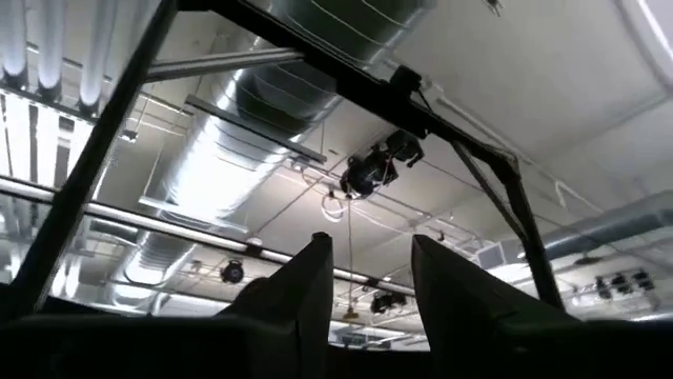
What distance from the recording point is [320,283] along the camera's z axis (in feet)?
0.257

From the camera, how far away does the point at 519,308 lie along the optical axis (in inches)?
2.42

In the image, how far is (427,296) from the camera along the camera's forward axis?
0.090 meters

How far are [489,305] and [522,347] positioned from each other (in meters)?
0.011

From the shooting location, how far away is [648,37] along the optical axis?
1745 millimetres

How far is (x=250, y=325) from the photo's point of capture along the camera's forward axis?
37 millimetres

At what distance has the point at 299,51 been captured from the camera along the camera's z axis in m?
0.640

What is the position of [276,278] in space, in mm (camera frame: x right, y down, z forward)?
(-14, 18, 73)

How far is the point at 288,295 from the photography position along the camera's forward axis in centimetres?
6.5

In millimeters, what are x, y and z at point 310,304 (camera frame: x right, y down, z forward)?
(-6, 23, 69)

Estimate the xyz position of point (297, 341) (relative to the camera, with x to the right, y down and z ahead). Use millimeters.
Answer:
(-7, 26, 59)

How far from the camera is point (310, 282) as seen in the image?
0.234ft

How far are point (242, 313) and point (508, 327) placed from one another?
44 mm

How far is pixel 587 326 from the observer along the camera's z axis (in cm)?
4.0

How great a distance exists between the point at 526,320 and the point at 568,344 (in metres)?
0.015
